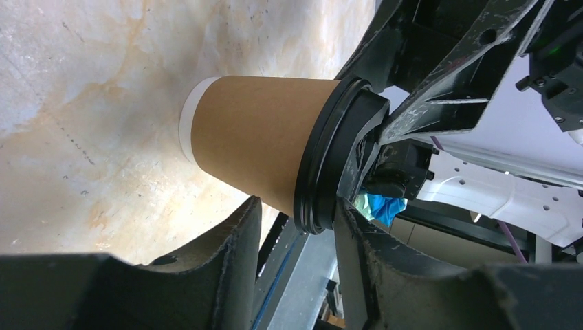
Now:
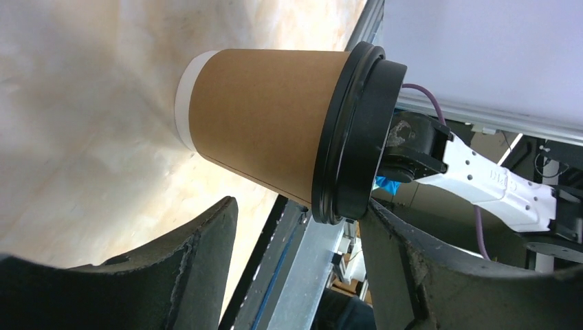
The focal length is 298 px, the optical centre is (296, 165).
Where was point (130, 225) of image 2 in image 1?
[185, 187]
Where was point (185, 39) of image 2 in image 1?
[237, 58]
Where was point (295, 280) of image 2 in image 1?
[293, 293]
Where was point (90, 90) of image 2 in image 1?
[181, 82]
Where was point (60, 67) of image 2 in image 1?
[170, 64]
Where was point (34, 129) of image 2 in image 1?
[150, 101]
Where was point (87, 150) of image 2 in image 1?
[172, 123]
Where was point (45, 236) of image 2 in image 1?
[140, 176]
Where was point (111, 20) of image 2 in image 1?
[199, 40]
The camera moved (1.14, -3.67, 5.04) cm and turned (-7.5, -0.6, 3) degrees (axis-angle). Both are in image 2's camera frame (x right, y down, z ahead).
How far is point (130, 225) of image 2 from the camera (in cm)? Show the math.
Match in image 1: (185, 187)
Lens distortion: small
Corrected for the turn = (185, 187) rotated by (7.5, 0.6, -3) degrees = (189, 154)
Shift in y = 154 - 225 = -71 px
Pixels from centre = 154 - 165 = -11 px
Depth = (focal length * move down - pixels from centre * move ahead) / shift = (298 * (-3.67) - (-11) * 5.04) / (-71) = (-1093.66 - (-55.44)) / (-71) = -1038.22 / (-71) = 14.6 cm
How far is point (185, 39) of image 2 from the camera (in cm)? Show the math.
Match in image 1: (237, 58)
Lens distortion: small
Corrected for the turn = (237, 58) rotated by (7.5, 0.6, -3) degrees = (230, 15)
Shift in x = 230 - 185 = 45 px
Pixels from centre = 230 - 296 = -66 px
Depth = (focal length * move right - pixels from centre * move ahead) / shift = (298 * 1.14 - (-66) * 5.04) / 45 = (339.72 - (-332.64)) / 45 = 672.36 / 45 = 14.9 cm
